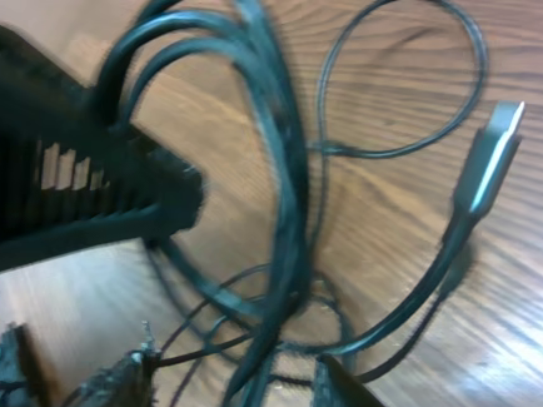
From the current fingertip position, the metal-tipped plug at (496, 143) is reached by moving 6.4 centimeters right, 4.8 centimeters up and 2.8 centimeters forward.
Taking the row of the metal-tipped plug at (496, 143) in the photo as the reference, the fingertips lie below it.
